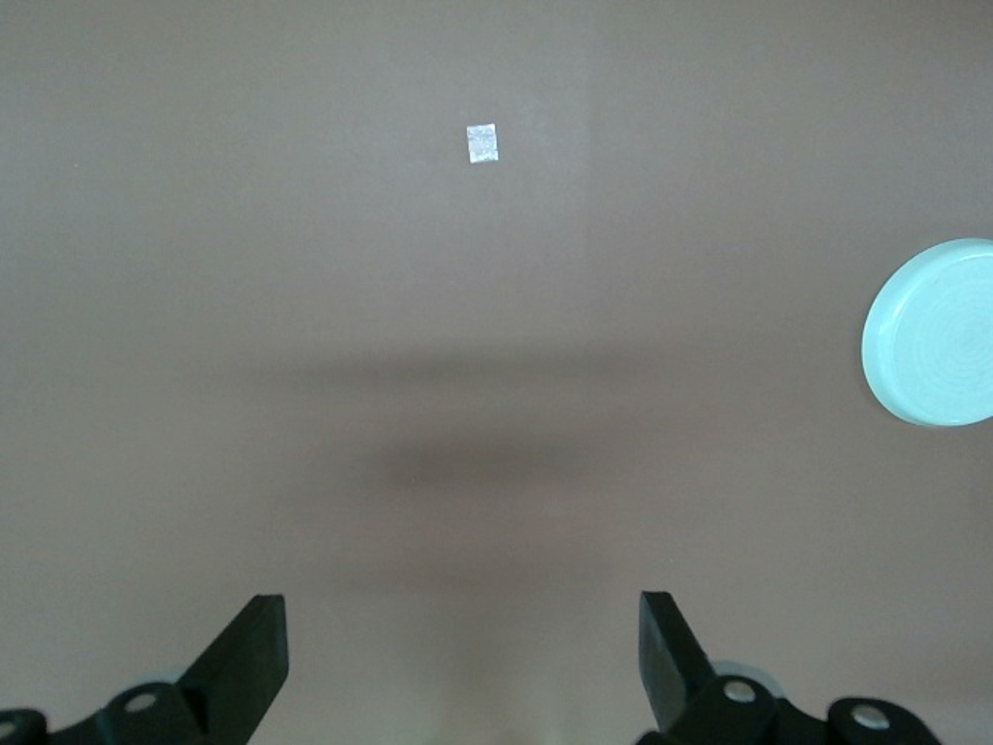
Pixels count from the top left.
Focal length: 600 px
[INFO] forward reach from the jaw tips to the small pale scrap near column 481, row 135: 36.5cm
